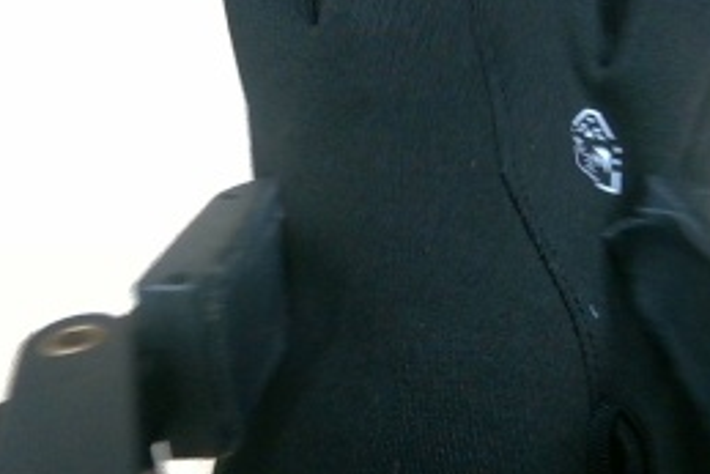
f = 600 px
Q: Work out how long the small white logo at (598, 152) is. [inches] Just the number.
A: 0.7
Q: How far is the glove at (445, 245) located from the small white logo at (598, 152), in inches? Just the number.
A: 1.4
